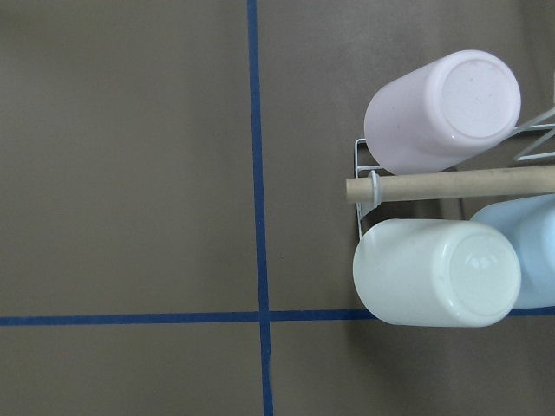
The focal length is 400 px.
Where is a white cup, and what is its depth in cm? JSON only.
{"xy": [425, 272], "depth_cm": 21.7}
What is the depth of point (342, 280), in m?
0.381
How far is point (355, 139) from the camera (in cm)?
38.7
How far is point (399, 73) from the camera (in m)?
0.383
